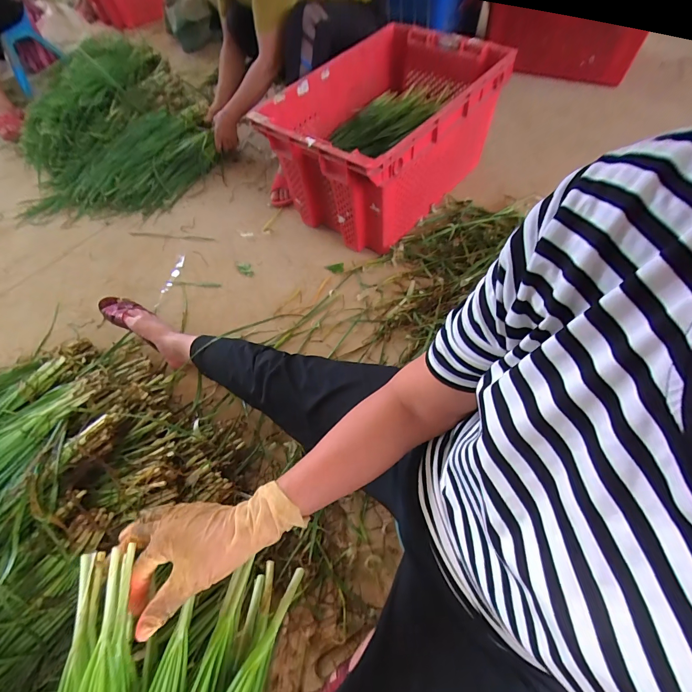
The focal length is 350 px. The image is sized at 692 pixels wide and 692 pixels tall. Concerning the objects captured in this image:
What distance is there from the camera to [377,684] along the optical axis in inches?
12.08

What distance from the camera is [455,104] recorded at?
0.845 m

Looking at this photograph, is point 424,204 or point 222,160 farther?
point 222,160

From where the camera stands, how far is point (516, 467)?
229 mm

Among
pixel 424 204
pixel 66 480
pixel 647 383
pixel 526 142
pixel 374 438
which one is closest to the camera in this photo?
pixel 647 383

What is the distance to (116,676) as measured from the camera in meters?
0.262

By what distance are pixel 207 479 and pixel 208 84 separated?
5.630 feet

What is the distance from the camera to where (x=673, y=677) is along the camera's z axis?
0.155m

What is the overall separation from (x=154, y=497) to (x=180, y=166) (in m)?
1.109

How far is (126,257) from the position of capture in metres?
1.068

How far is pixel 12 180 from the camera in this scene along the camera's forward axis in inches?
53.09

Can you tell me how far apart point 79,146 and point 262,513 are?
1.544 metres

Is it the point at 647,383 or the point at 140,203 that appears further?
the point at 140,203

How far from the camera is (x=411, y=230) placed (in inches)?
40.78

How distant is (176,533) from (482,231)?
960mm

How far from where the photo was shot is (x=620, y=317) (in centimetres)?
18.1

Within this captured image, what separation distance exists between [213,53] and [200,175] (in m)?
1.402

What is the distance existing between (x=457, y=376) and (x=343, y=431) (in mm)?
132

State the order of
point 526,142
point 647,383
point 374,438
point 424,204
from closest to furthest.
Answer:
point 647,383 < point 374,438 < point 424,204 < point 526,142

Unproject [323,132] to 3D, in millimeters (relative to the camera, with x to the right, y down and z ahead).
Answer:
(-74, -696, 1140)

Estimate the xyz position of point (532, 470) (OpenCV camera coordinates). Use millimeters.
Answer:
(118, 79, 221)

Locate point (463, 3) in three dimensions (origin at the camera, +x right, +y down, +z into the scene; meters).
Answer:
(0.467, -1.363, 1.393)
